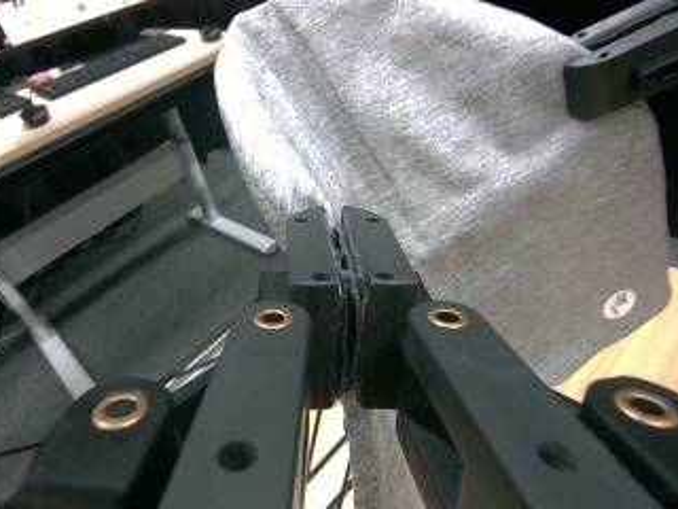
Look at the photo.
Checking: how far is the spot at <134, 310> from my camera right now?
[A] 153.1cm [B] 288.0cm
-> [A] 153.1cm
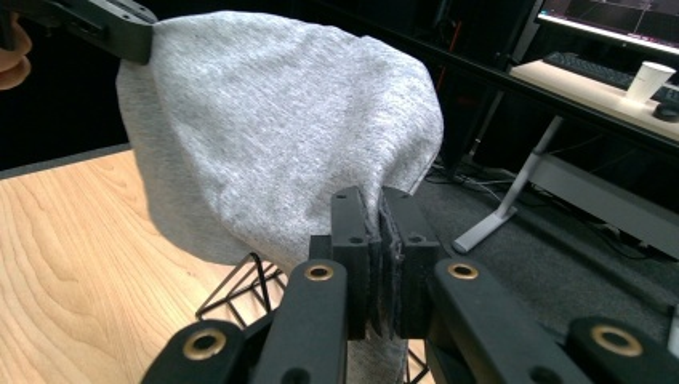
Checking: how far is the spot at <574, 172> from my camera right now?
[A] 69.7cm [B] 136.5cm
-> [B] 136.5cm
